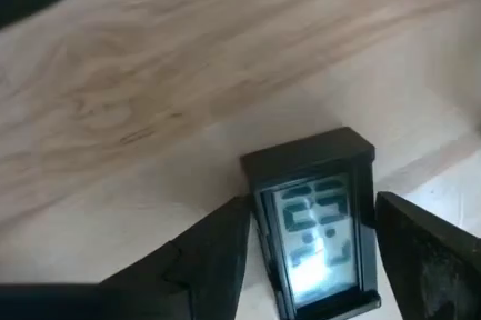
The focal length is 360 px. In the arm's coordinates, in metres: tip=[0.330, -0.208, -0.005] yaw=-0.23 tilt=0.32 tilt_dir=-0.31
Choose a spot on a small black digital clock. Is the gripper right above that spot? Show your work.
Small black digital clock: at (310, 181)
Spot straight below the gripper: (315, 210)
Gap right in the picture ≈ -0.006 m
Gap up in the picture ≈ 0.015 m
Picture right, in the arm's axes = (cos(yaw), sin(yaw)) = (cos(-0.23), sin(-0.23)) = (0.974, -0.228)
Picture up, in the arm's axes = (-sin(yaw), cos(yaw)) = (0.228, 0.974)
Move = gap right · picture right + gap up · picture up = -0.006 · (0.974, -0.228) + 0.015 · (0.228, 0.974) = (-0.002, 0.016) m
Goal = tip + move = (0.330, -0.208) + (-0.002, 0.016) = (0.328, -0.192) m
Length of the move = √((-0.002)² + 0.016²) = 0.016 m
Lined up (within 0.02 m)? 0.016 < 0.02, so yes
